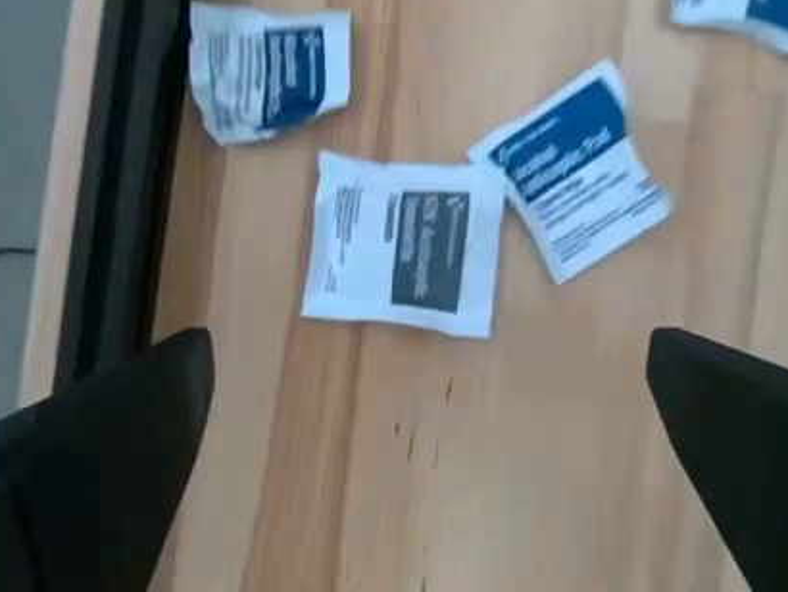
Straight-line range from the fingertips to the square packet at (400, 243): 7.8 cm.
